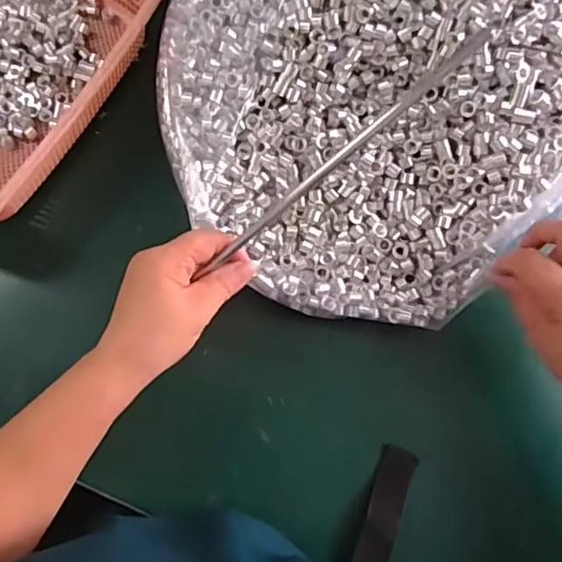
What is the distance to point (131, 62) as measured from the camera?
1.657 feet

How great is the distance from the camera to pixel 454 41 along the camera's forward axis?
42.7 cm

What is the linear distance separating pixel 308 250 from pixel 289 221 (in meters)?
0.029

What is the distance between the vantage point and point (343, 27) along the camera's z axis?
430mm

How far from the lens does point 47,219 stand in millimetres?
481

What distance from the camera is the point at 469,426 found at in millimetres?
507

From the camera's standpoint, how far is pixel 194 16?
0.439 metres

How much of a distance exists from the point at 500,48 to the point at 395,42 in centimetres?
7.7

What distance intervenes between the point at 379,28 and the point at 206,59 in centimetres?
13.6

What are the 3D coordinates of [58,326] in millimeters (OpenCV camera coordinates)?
(-191, 36, 468)

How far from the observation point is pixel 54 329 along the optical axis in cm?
46.7

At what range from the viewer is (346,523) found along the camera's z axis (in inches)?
17.41

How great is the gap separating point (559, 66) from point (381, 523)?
36.6 centimetres

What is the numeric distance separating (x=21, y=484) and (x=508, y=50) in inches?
17.85

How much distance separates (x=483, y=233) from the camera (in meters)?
0.459

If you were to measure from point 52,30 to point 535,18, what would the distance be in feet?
1.343

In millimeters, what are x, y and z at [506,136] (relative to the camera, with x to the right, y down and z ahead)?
(170, -114, 441)

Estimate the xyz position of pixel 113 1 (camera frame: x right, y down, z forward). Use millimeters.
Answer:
(-165, -275, 512)
